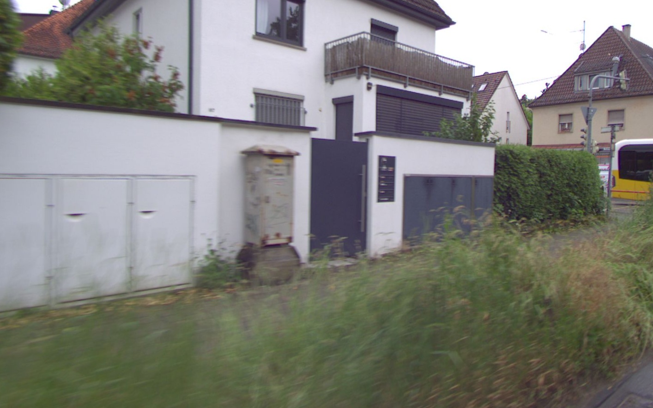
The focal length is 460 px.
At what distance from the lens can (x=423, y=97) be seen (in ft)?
47.3

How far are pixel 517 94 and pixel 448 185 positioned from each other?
45.4 m

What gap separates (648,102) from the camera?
32.8 meters

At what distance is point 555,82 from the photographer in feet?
129

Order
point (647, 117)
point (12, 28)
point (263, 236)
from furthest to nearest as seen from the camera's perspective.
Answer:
point (647, 117)
point (263, 236)
point (12, 28)

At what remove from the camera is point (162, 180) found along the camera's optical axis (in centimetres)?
511

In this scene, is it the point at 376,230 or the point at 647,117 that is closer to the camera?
the point at 376,230

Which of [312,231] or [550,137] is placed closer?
[312,231]

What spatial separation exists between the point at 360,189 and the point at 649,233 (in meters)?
3.96

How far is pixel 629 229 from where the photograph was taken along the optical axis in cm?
627

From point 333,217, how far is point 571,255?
133 inches

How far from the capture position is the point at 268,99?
12.9m

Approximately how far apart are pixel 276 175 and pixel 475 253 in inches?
158

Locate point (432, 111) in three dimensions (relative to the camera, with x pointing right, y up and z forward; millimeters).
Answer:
(3547, 2965, 15004)

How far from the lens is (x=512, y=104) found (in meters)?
47.8

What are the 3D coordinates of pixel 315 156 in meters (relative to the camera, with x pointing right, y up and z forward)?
(-0.15, 0.65, 6.53)

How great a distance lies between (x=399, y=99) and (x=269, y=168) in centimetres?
935

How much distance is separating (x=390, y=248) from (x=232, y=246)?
2803mm

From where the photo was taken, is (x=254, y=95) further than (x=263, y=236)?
Yes

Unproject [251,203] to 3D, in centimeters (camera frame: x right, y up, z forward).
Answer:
(-92, 1, 570)

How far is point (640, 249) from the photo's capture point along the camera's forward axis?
5771mm

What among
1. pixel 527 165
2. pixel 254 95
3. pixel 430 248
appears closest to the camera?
pixel 430 248

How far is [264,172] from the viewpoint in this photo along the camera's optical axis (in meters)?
5.43
